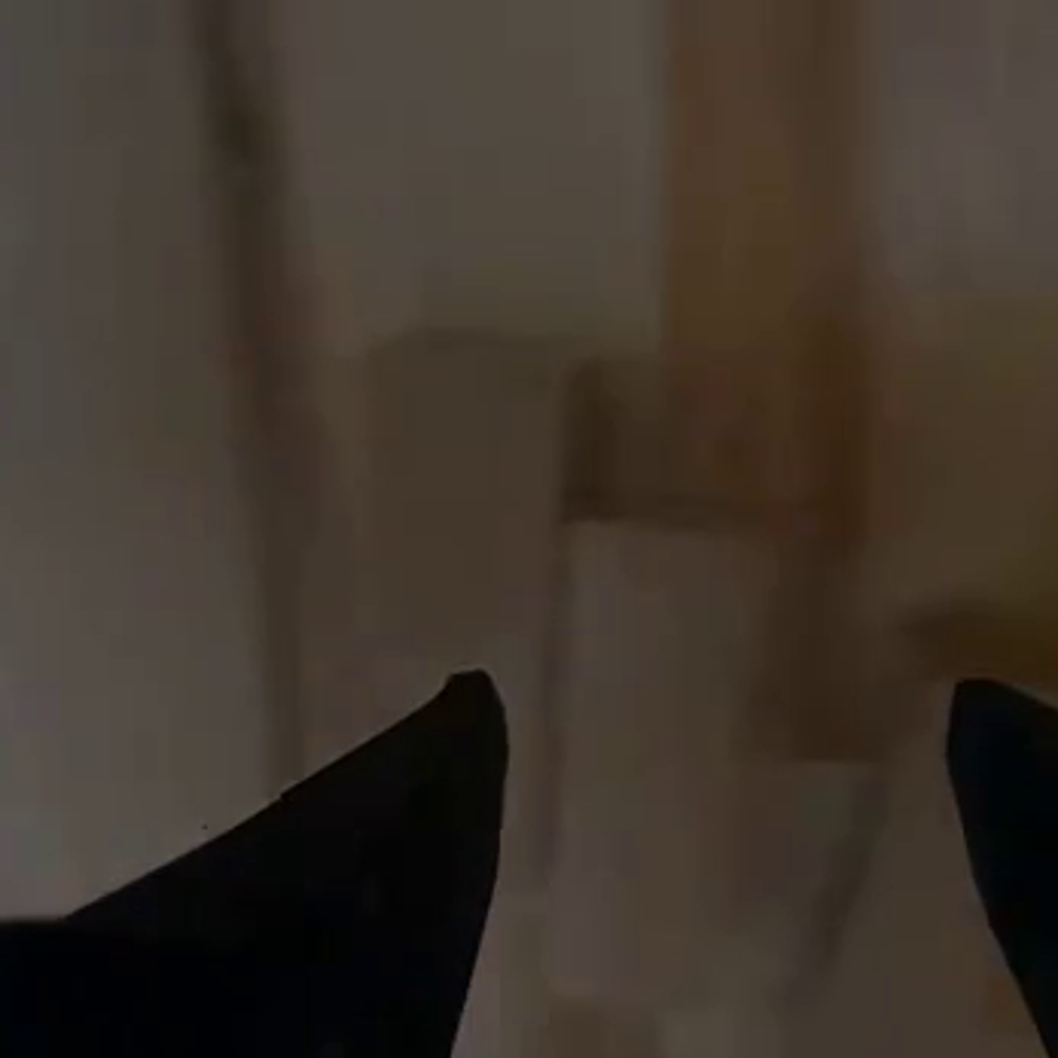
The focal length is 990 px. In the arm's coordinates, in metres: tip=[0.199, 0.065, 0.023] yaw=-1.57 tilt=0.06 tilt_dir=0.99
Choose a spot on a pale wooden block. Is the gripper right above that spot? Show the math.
Pale wooden block: at (669, 589)
Where the gripper would land: (736, 624)
Error right in the picture ≈ -0.010 m
Error up in the picture ≈ 0.005 m
Picture right, in the arm's axes = (cos(yaw), sin(yaw)) = (cos(-1.57), sin(-1.57)) = (0.001, -1.000)
Picture up, in the arm's axes = (-sin(yaw), cos(yaw)) = (1.000, 0.001)
Move = error right · picture right + error up · picture up = -0.010 · (0.001, -1.000) + 0.005 · (1.000, 0.001) = (0.005, 0.010) m
Target = tip + move = (0.199, 0.065) + (0.005, 0.010) = (0.204, 0.075) m
Length of the move = √(0.005² + 0.010²) = 0.011 m
Lined up (within 0.02 m)? 0.011 < 0.02, so yes
